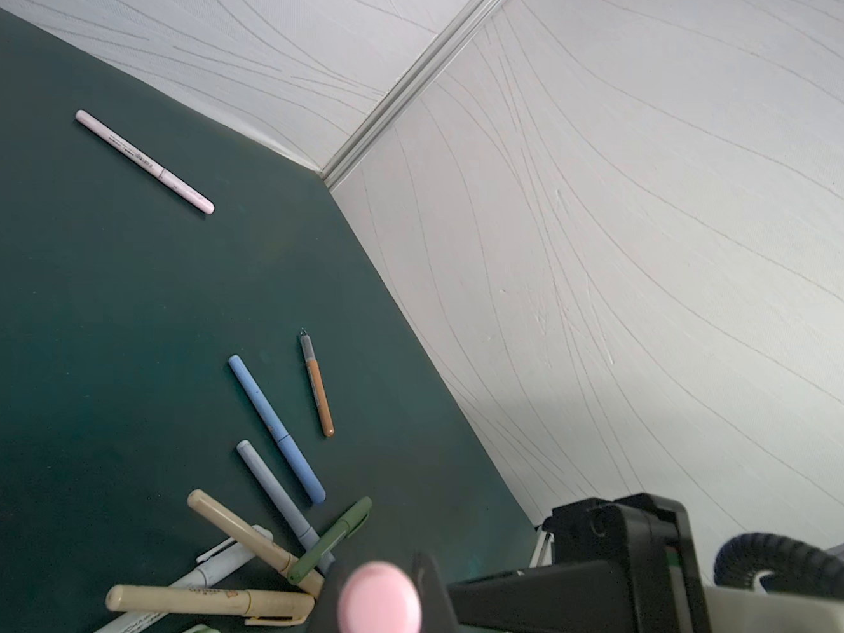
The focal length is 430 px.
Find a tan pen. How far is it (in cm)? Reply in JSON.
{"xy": [307, 346], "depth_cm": 46.4}
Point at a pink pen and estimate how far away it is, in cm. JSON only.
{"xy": [87, 118], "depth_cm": 39.5}
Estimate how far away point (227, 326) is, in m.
0.399
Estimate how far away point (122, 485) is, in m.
0.253
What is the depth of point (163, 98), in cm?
53.9
